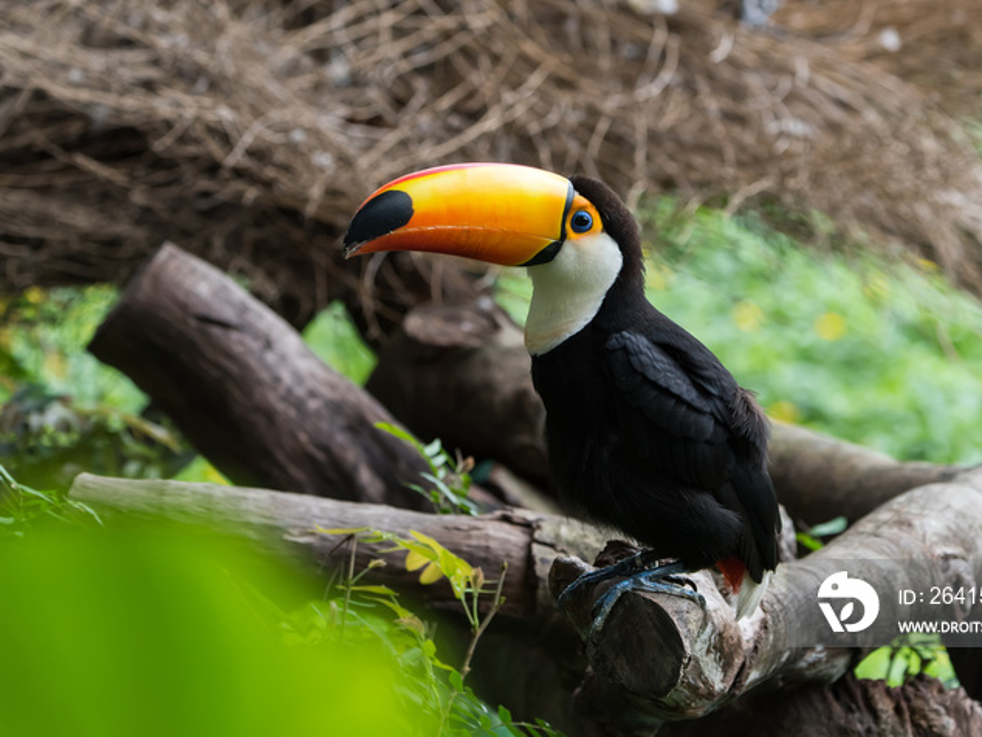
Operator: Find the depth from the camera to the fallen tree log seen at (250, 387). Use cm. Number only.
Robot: 175.2
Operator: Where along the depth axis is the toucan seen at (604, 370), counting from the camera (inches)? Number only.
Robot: 49.0
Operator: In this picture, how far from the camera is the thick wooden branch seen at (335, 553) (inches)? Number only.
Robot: 55.5
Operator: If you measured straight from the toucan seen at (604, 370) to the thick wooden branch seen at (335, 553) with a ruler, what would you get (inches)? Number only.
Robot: 12.4
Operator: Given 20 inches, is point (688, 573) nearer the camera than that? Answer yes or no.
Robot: No.
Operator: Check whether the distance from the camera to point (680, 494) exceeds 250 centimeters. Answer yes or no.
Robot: No.
